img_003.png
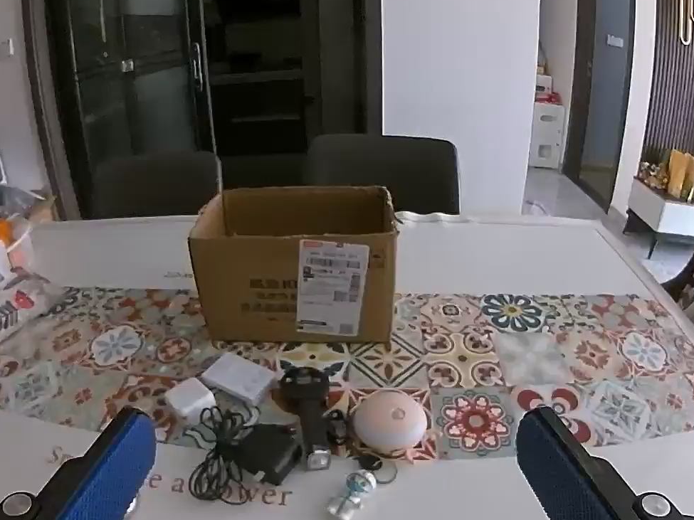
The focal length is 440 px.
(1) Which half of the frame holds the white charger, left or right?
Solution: left
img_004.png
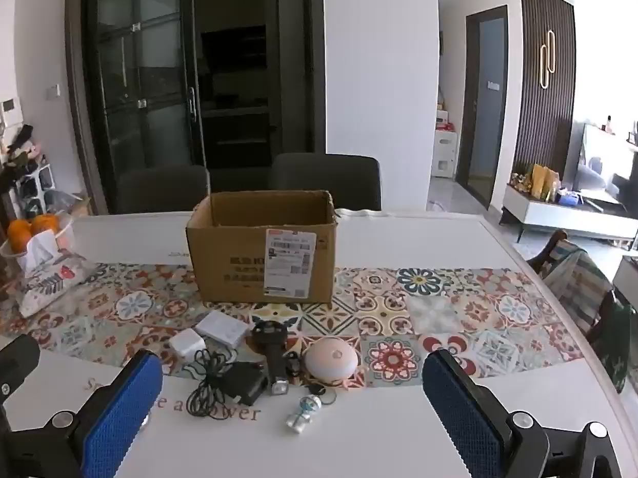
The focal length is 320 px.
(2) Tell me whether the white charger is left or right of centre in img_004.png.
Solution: left
